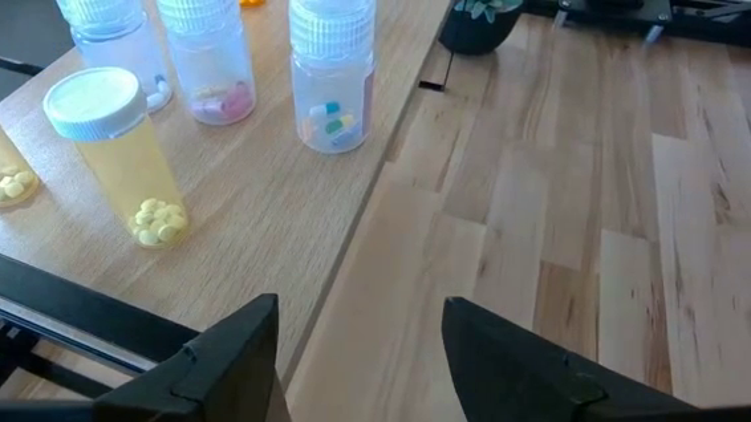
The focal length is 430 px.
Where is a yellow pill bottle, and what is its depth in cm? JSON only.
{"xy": [94, 101], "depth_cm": 11.8}
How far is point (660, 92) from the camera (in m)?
0.458
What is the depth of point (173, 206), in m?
0.157
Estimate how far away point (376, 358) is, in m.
0.287
